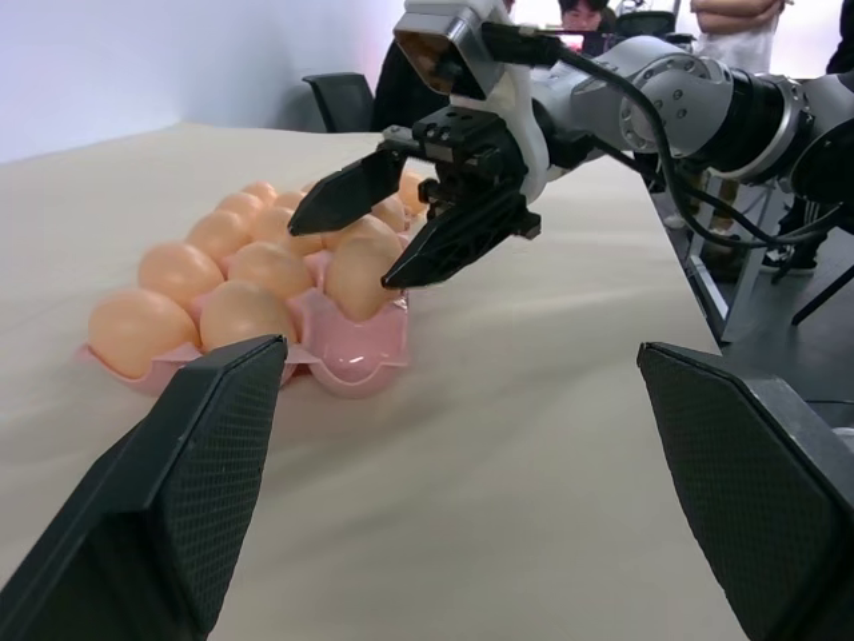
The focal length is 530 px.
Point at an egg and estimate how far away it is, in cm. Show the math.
Position in the image: (138, 326)
Endpoints: (118, 292), (153, 357)
Span in the image = sqrt((153 - 118)^2 + (357 - 292)^2) = 74 px
Real span ≈ 2.8 cm
Depth = focal length * real span / span in the image = 530 * 2.8 / 74 = 20.1 cm
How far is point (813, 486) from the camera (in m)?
0.058
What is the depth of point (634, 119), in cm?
26.8
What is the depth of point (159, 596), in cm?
6.0
